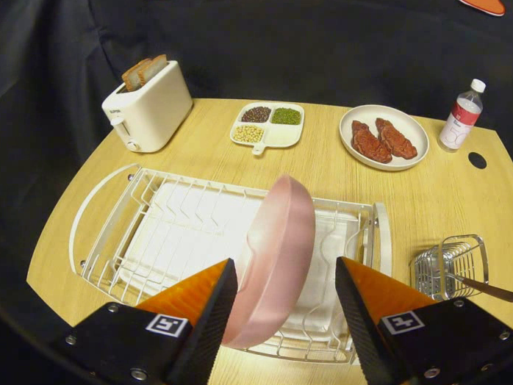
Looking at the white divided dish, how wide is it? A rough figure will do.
15 centimetres
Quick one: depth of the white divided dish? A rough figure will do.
50 centimetres
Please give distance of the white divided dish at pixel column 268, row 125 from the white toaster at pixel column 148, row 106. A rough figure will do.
25 centimetres
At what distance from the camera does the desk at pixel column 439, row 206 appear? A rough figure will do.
36 centimetres
